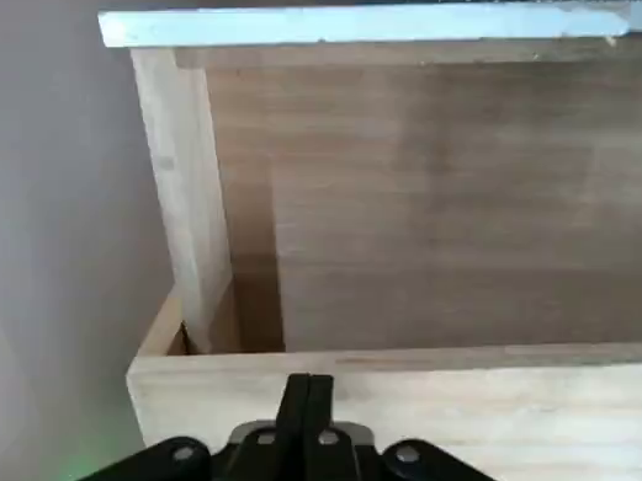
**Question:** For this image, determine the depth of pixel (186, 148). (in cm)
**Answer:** about 17.0 centimetres

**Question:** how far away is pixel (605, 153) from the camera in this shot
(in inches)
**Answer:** about 8.0 inches

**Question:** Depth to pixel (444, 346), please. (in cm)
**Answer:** about 24.5 centimetres

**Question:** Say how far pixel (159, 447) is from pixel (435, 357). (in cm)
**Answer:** about 9.5 centimetres

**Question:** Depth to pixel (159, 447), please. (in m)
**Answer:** about 0.104 metres

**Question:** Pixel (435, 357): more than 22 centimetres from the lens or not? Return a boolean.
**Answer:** false

